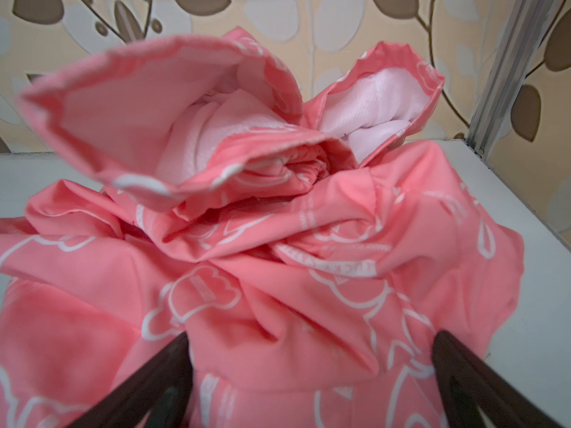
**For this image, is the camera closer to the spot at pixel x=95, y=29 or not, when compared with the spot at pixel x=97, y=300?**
No.

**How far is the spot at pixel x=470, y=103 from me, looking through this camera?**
Around 15.1 inches.

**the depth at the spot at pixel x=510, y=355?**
Around 6.5 inches.

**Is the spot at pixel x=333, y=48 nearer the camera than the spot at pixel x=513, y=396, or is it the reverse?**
The spot at pixel x=513, y=396.

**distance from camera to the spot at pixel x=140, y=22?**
Around 14.9 inches.

